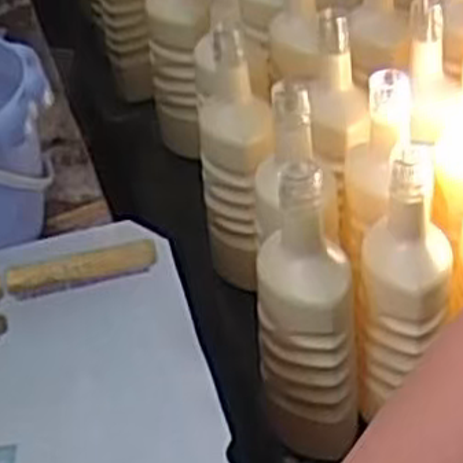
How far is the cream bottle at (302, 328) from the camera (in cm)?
75.3
